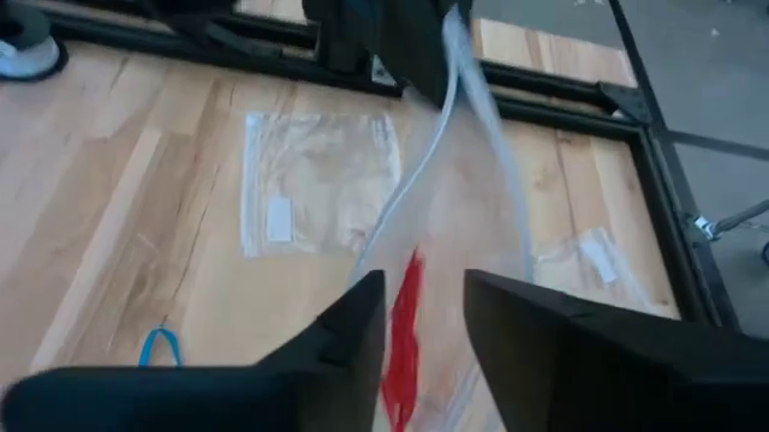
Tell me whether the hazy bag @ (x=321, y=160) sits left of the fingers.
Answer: yes
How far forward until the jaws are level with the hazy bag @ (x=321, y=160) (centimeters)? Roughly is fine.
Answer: 29 cm forward.
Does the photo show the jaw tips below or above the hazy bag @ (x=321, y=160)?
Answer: Below.
